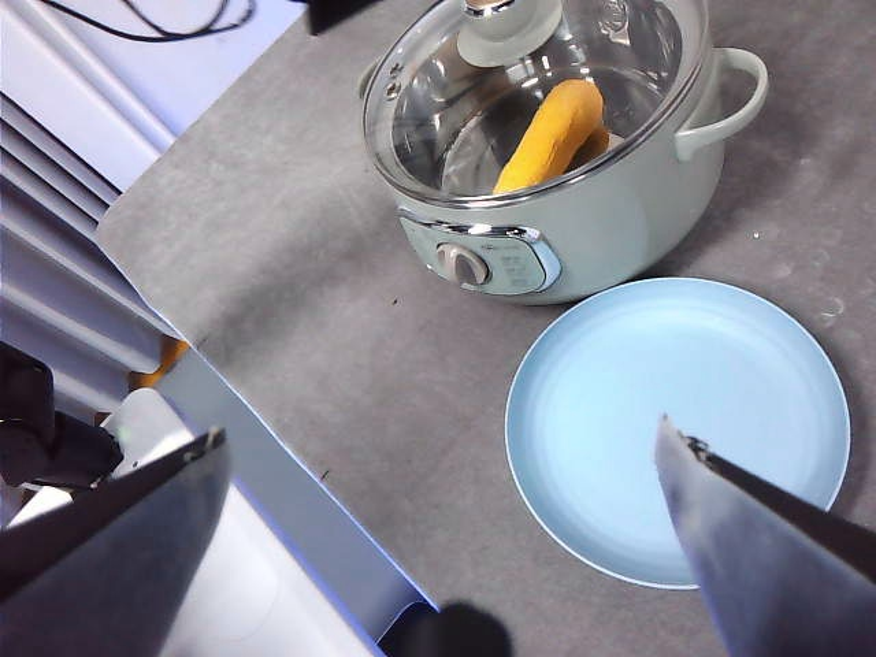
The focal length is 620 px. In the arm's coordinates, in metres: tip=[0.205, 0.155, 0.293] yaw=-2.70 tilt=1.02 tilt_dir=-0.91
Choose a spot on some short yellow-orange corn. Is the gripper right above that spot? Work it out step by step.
Short yellow-orange corn: pixel (550, 134)
Spot straight below the gripper: (609, 642)
Offset right in the image ≈ 0.016 m, after correcting for the viewing angle (in raw pixels, the point is left of the landing spot)
Offset up in the image ≈ 0.321 m
Image right, in the arm's axes = (cos(yaw), sin(yaw)) = (cos(-2.70), sin(-2.70)) = (-0.904, -0.427)
Image up, in the arm's axes = (-sin(yaw), cos(yaw)) = (0.427, -0.904)
Move = offset right × image right + offset up × image up = 0.016 × (-0.904, -0.427) + 0.321 × (0.427, -0.904) = (0.123, -0.297) m
New position = tip + move = (0.205, 0.155) + (0.123, -0.297) = (0.328, -0.142) m
Length of the move = √(0.123² + (-0.297)²) = 0.321 m
Lined up (within 0.02 m)? 0.321 ≥ 0.02, so no
